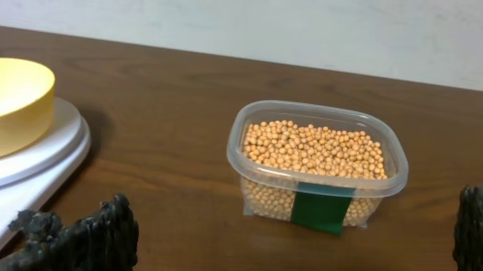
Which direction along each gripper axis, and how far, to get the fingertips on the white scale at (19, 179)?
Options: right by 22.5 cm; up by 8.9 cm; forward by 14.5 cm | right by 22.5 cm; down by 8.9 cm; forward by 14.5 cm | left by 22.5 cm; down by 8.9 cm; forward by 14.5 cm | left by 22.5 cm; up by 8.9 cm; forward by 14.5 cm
left by 22.5 cm; down by 8.9 cm; forward by 14.5 cm
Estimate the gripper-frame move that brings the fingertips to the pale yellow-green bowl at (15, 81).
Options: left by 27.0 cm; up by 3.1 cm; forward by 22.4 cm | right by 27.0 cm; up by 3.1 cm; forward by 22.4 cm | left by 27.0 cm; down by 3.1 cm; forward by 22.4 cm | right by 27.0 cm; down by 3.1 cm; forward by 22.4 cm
left by 27.0 cm; down by 3.1 cm; forward by 22.4 cm
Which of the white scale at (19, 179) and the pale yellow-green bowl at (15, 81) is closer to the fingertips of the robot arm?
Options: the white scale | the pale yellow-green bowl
the white scale
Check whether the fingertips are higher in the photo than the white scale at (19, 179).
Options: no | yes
no
